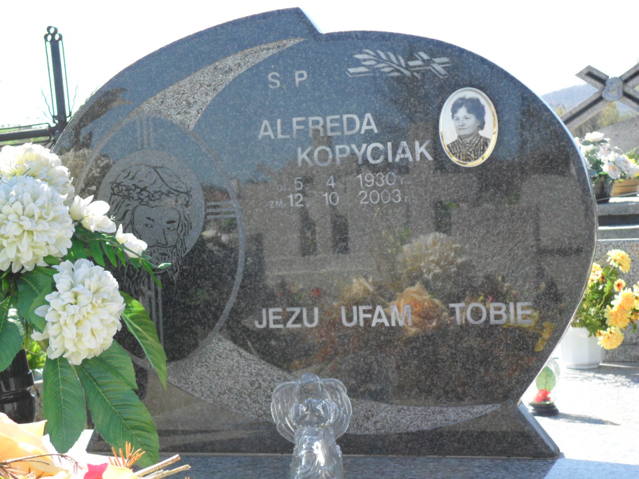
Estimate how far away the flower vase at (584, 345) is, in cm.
337.8
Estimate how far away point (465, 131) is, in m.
2.494
